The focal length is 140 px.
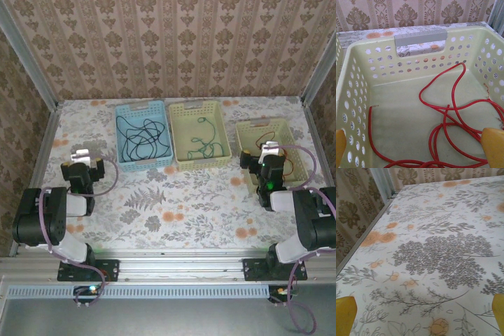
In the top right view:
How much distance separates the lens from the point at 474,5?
415mm

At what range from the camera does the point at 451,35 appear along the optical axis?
21.2cm

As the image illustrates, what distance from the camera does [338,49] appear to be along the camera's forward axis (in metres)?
0.270

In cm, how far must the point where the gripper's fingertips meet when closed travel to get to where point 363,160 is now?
9.0

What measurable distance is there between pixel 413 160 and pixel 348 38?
1.144 ft

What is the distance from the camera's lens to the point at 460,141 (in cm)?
17.4

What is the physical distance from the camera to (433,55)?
228mm

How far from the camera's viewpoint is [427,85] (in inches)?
9.31

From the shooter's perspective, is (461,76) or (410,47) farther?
(410,47)

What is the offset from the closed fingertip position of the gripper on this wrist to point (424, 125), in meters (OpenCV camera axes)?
(0.011, 0.022, 0.095)

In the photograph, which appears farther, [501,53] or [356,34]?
[356,34]

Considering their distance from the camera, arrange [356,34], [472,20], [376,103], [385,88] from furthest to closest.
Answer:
[472,20], [356,34], [385,88], [376,103]

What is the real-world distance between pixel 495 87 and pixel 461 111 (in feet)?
0.208

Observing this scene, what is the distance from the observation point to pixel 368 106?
20.3 centimetres

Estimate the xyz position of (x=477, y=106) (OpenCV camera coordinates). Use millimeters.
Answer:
(87, 34, 212)

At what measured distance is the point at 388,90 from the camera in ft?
0.759

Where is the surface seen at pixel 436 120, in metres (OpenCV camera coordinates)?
(0.023, 0.052, 0.193)

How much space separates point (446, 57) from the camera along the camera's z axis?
0.781 ft

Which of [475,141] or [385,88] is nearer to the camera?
[475,141]

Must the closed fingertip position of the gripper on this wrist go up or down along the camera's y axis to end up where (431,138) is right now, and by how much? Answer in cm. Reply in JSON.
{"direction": "down", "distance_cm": 3.4}

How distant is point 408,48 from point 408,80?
114 mm

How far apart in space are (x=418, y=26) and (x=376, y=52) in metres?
0.250

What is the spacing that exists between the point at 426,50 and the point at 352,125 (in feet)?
0.776

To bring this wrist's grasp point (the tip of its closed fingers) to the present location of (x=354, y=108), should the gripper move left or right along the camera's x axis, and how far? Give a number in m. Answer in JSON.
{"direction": "left", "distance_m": 0.071}

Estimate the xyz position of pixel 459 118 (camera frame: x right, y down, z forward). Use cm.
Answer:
(5.5, 4.8, 19.2)

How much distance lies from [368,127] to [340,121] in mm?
74

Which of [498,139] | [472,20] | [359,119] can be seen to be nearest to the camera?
[498,139]
